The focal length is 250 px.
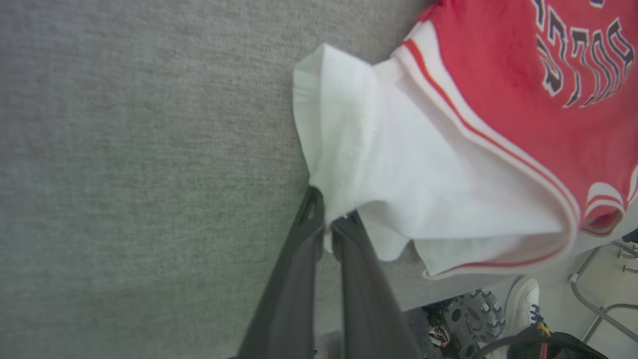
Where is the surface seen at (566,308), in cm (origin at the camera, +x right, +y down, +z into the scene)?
(105.4, 58.3, 96.1)

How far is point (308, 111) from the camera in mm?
93

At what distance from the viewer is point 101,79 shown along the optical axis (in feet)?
0.234

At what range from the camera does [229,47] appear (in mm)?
82

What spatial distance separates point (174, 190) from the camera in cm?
8.5

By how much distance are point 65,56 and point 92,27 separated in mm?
11

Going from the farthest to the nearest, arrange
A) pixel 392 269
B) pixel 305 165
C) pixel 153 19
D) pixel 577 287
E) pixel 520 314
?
pixel 577 287 → pixel 520 314 → pixel 392 269 → pixel 305 165 → pixel 153 19

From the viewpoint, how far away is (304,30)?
0.296 ft

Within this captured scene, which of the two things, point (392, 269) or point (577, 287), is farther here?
point (577, 287)

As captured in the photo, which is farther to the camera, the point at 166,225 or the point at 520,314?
the point at 520,314

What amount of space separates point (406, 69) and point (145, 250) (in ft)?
0.388

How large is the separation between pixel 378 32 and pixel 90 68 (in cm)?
10.2

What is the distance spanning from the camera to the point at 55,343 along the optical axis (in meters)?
0.082

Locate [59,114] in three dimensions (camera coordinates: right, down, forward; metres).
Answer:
(-0.077, -0.017, 0.069)

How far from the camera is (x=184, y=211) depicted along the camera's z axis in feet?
0.288

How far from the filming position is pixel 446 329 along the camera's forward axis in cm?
44.1

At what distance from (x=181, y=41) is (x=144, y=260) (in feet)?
0.253
